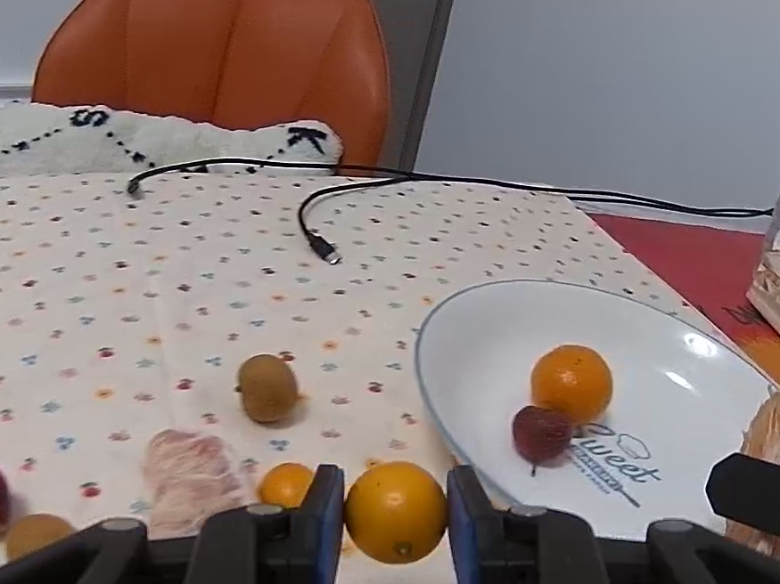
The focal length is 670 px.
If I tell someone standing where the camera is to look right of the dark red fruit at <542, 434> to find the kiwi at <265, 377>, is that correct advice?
no
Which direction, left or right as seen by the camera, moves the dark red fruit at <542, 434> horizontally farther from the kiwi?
right
